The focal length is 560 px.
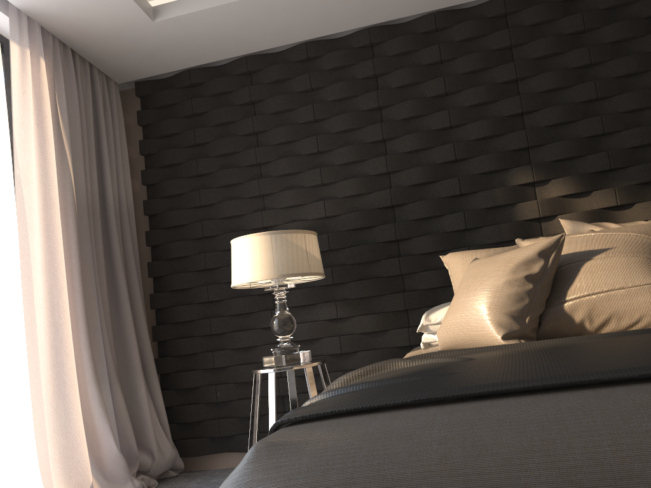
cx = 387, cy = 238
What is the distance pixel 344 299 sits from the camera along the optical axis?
324cm

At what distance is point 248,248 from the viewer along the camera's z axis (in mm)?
2626

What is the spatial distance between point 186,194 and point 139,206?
1.29ft

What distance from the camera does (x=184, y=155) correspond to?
355 cm

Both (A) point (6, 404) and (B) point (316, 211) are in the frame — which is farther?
(B) point (316, 211)

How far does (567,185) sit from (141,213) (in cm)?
266

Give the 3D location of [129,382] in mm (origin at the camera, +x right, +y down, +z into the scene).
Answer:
(-1445, 806, 3135)

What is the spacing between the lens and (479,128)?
3144 mm

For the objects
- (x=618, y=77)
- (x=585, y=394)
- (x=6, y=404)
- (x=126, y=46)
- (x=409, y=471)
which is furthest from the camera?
(x=126, y=46)

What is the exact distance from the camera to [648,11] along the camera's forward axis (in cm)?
302

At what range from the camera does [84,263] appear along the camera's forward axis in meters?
2.98

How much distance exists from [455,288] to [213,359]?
1.65 m

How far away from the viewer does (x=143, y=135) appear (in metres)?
3.66

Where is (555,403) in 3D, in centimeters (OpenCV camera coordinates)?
(31, 31, 105)

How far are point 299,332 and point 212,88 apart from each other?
1.64 metres

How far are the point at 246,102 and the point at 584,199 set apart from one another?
6.88 feet

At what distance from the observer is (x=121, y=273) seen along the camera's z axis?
3.23m

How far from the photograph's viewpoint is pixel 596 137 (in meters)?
3.04

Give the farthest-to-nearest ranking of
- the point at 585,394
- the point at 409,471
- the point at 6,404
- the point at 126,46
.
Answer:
the point at 126,46, the point at 6,404, the point at 585,394, the point at 409,471

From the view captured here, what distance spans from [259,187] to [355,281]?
2.70 feet

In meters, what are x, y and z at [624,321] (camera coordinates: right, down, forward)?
(0.81, 0.28, 1.91)

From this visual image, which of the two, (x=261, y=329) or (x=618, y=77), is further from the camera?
(x=261, y=329)
